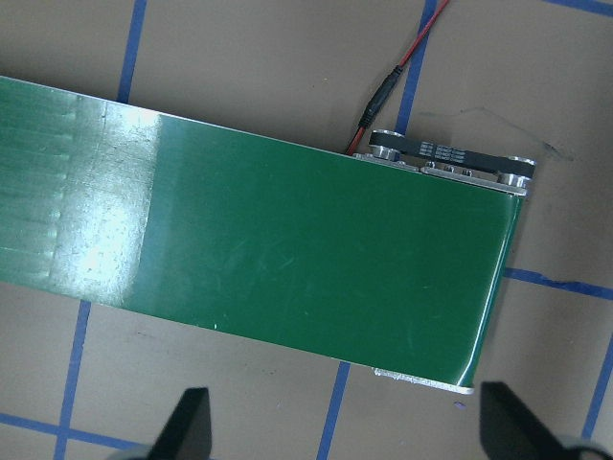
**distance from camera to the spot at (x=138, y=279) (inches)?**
13.2 in

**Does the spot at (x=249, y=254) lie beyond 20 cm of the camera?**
yes

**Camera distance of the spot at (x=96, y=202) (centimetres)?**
33.1 cm

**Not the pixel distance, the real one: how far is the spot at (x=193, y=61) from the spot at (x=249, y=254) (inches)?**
7.0 in

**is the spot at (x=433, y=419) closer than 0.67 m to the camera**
yes

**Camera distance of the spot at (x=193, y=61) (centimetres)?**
38.0 cm

